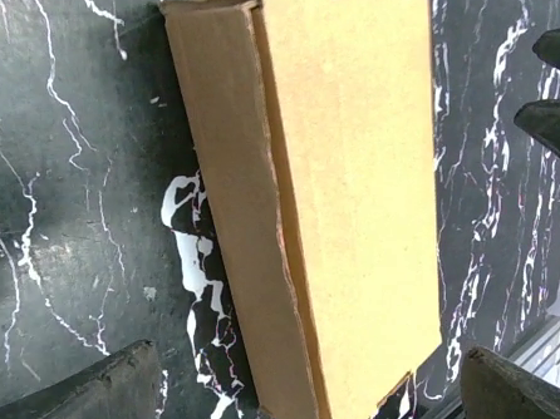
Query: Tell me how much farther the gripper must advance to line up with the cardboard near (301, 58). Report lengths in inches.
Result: 3.1 inches
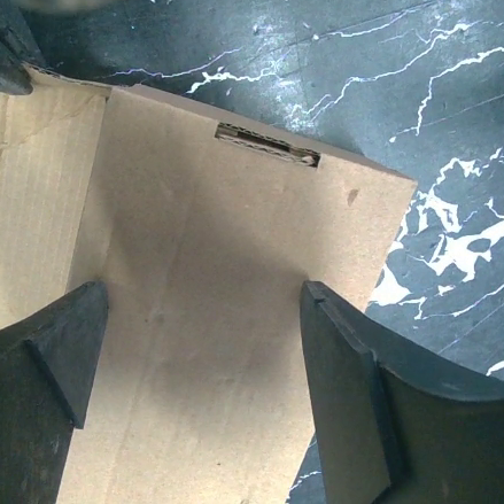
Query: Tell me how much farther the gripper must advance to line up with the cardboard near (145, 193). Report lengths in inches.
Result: 0.7 inches
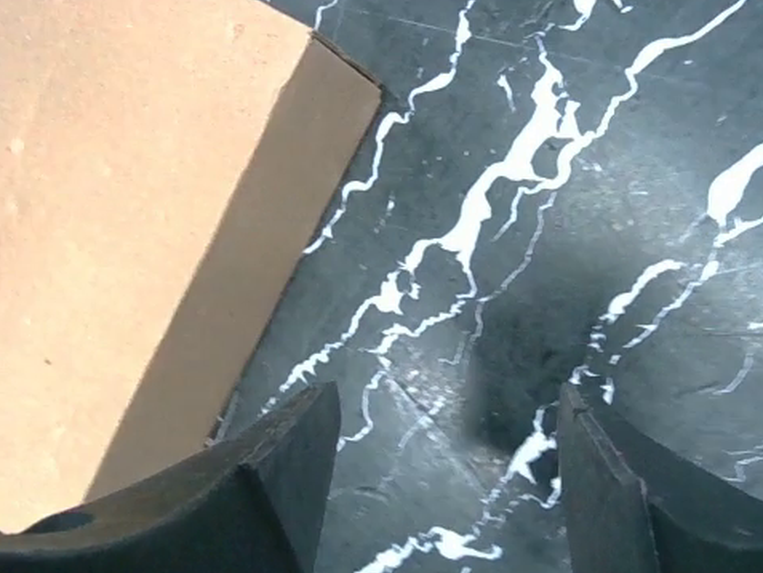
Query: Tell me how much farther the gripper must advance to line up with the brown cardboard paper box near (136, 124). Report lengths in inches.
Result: 2.7 inches
